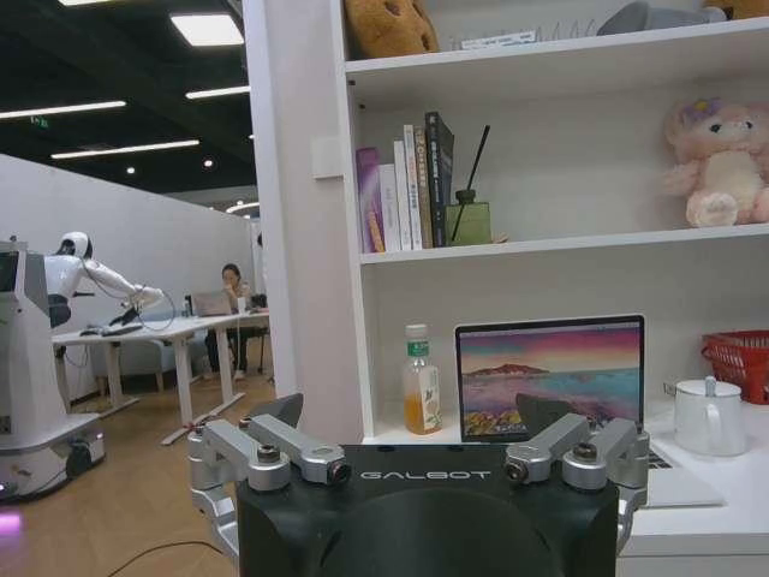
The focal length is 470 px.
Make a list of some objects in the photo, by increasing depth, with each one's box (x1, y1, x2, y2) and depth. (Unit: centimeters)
white desk: [622, 403, 769, 577]; 51.7 cm
white ceramic kettle: [675, 376, 746, 456]; 69.8 cm
silver laptop: [454, 315, 723, 508]; 76.0 cm
brown plush toy: [345, 0, 439, 58]; 84.4 cm
orange juice bottle: [403, 325, 441, 435]; 87.8 cm
book: [415, 126, 433, 249]; 89.7 cm
book: [404, 125, 422, 250]; 89.7 cm
book: [394, 141, 412, 250]; 90.0 cm
book: [425, 112, 454, 248]; 90.9 cm
red plastic basket: [703, 331, 769, 404]; 91.0 cm
book: [356, 148, 384, 252]; 91.4 cm
book: [378, 163, 401, 251]; 91.8 cm
pink teddy bear: [664, 99, 769, 227]; 92.9 cm
green reed diffuser: [446, 125, 491, 246]; 96.1 cm
white desk: [52, 311, 269, 445]; 339.6 cm
silver laptop: [191, 290, 232, 317]; 481.2 cm

